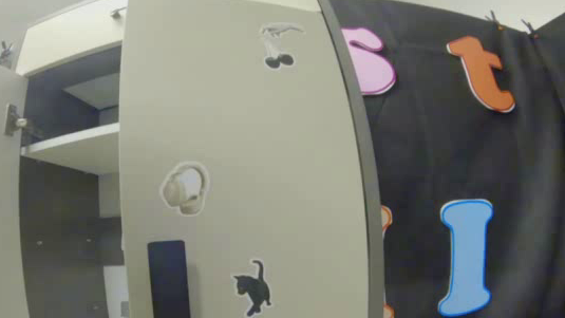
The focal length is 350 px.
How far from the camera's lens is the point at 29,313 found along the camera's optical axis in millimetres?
355

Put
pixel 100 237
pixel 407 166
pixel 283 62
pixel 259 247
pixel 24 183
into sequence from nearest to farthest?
1. pixel 259 247
2. pixel 283 62
3. pixel 24 183
4. pixel 100 237
5. pixel 407 166

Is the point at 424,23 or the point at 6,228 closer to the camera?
the point at 6,228

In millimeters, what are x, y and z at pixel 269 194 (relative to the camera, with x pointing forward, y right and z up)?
(289, -11, -35)

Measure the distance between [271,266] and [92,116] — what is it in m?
0.613

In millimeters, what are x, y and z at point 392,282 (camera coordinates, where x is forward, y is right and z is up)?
(725, 272, -309)

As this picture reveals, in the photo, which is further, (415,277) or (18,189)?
(415,277)

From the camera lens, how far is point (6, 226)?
0.352 meters

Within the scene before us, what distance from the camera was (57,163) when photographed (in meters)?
0.515

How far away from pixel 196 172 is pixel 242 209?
51mm

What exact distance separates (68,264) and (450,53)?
1.118 m

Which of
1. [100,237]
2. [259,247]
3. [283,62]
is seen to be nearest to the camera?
[259,247]

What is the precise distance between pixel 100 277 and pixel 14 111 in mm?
433

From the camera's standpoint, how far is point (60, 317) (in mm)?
431

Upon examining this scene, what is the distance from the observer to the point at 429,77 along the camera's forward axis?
2.770 ft

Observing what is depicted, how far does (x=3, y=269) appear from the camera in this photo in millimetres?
323

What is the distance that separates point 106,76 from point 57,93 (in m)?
0.102

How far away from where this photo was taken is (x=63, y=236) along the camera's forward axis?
1.649ft

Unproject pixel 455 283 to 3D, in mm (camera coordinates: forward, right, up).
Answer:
(729, 455, -313)

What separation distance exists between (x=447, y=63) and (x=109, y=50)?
830mm

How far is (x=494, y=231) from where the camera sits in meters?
0.760

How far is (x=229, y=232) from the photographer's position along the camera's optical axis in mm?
263

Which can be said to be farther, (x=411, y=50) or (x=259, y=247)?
(x=411, y=50)
